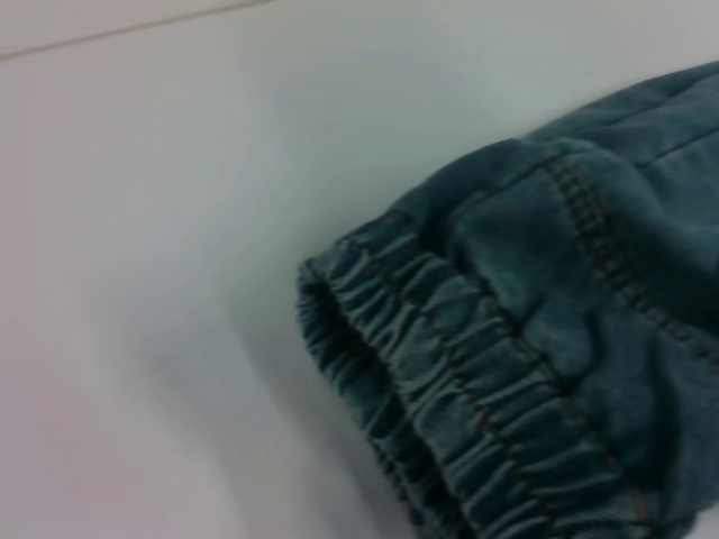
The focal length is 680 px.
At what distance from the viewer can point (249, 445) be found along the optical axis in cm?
22.3

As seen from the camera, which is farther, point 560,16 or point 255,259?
point 560,16

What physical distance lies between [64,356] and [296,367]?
76mm

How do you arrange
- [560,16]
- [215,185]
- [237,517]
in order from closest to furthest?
[237,517] < [215,185] < [560,16]

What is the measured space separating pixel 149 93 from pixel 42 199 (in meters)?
0.065

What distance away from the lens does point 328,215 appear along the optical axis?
27.1 centimetres

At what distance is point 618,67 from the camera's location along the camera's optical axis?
1.137ft

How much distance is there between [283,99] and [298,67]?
2.0cm

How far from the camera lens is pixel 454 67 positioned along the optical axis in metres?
0.323

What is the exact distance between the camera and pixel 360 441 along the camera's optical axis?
0.229 metres

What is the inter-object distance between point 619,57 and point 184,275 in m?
0.248

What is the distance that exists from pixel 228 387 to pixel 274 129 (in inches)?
4.51

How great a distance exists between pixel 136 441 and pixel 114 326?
0.135 ft

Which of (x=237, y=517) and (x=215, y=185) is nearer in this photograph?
(x=237, y=517)

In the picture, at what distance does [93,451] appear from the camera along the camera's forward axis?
21.4 centimetres

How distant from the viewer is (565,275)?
21.4 cm

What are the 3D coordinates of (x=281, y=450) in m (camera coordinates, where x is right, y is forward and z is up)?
(-0.023, 0.224, -0.058)

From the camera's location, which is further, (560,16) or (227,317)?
(560,16)

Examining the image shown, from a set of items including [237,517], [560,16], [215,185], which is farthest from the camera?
[560,16]

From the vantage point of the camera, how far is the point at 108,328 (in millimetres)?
233

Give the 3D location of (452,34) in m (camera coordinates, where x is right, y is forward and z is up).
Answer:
(0.049, 0.336, 0.117)

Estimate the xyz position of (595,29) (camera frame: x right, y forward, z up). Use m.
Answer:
(0.127, 0.359, 0.127)

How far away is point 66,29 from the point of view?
0.295 metres
